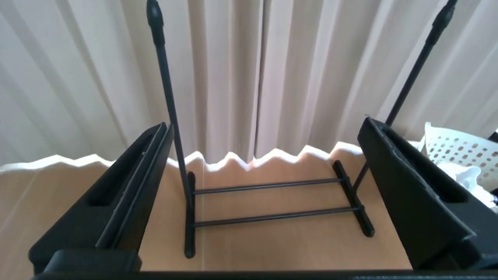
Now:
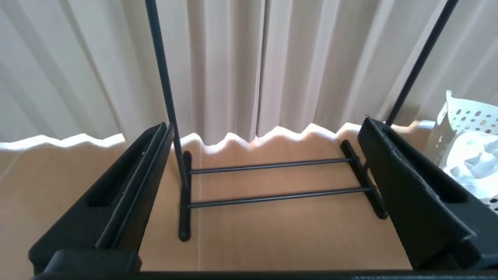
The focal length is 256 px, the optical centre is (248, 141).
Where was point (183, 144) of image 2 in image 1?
[187, 163]
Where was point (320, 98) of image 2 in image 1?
[314, 123]
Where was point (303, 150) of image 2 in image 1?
[298, 171]
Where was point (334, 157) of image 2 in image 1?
[327, 177]
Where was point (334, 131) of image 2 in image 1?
[328, 152]
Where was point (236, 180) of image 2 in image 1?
[237, 200]
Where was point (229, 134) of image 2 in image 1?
[229, 153]
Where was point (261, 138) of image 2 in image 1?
[259, 160]
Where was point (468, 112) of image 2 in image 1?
[447, 139]
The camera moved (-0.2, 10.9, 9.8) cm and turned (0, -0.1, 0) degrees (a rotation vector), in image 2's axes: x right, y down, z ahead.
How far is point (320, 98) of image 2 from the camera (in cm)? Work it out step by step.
Match in image 1: (314, 123)
Lens distortion: small
Corrected for the turn = (314, 123) rotated by (0, 0.1, 0) degrees = (314, 123)
Parallax in y = 123 − 98 = 25 px
Pixels from centre = 123 − 141 = -18 px
Depth = (focal length × move down − pixels from centre × move ahead) ÷ parallax = (256 × 10.9 − (-18) × 9.8) ÷ 25 = (2790.4 − (-176.4)) ÷ 25 = 2966.8 ÷ 25 = 118.7 cm
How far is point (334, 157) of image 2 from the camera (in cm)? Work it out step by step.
Match in image 1: (327, 177)
Lens distortion: small
Corrected for the turn = (327, 177) rotated by (0, 0.1, 0) degrees = (327, 177)
Parallax in y = 177 − 157 = 20 px
Pixels from centre = 177 − 141 = 36 px
Depth = (focal length × move down − pixels from centre × move ahead) ÷ parallax = (256 × 10.9 − 36 × 9.8) ÷ 20 = (2790.4 − 352.8) ÷ 20 = 2437.6 ÷ 20 = 121.9 cm
